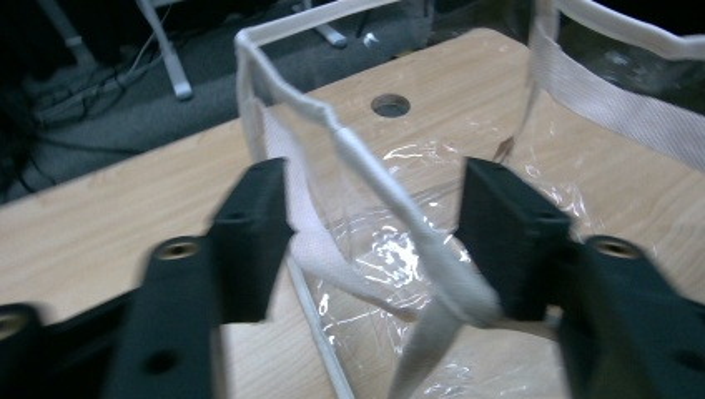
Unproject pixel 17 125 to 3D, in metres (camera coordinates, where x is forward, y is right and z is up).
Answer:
(1.338, -1.251, 0.278)

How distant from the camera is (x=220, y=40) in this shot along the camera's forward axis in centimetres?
193.1

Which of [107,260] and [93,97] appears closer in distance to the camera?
[107,260]

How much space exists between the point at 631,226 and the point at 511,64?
28.6cm

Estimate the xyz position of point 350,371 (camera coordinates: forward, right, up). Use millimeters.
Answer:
(265, -2, -126)

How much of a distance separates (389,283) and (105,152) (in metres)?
1.517

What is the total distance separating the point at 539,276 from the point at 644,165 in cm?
41.2

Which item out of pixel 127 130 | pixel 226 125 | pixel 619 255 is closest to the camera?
pixel 619 255

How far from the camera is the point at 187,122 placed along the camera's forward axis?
1.512 metres

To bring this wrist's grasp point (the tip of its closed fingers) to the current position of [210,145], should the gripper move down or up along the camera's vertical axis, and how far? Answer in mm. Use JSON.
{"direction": "up", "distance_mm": 59}

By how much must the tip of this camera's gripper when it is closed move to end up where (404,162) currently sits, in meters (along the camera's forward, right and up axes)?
(0.288, 0.052, 0.037)

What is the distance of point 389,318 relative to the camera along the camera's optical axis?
0.288 m

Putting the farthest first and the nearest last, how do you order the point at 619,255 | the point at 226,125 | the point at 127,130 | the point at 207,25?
the point at 207,25, the point at 127,130, the point at 226,125, the point at 619,255

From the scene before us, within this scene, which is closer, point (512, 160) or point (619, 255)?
point (619, 255)

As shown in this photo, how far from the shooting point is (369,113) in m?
0.450

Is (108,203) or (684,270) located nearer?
(684,270)

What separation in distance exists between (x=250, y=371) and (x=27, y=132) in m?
1.675

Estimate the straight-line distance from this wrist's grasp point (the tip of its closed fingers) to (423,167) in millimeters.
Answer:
293

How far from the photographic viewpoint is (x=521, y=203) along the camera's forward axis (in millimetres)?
81

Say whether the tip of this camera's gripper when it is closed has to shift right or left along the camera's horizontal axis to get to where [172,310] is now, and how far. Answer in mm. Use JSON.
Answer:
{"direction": "left", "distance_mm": 34}

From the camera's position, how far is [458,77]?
49.6 cm

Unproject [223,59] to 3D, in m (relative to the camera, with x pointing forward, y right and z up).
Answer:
(1.813, -0.651, 0.711)

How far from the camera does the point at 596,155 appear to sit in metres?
0.394

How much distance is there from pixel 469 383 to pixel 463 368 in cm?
1.1

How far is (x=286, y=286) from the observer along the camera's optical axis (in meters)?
0.308

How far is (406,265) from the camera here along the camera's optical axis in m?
0.313
